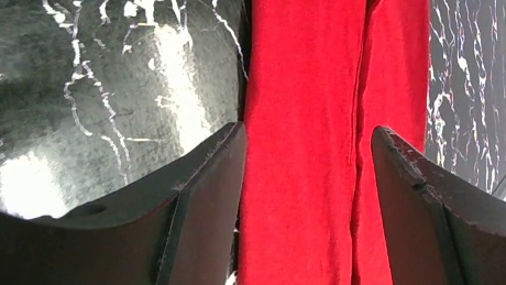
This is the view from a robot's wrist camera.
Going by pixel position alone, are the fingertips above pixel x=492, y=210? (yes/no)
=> Yes.
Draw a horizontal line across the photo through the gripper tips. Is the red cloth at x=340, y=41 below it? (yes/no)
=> No.
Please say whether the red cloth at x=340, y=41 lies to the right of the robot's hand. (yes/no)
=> yes
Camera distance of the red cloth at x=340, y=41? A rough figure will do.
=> The estimated depth of the red cloth at x=340, y=41 from the camera is 342 millimeters.
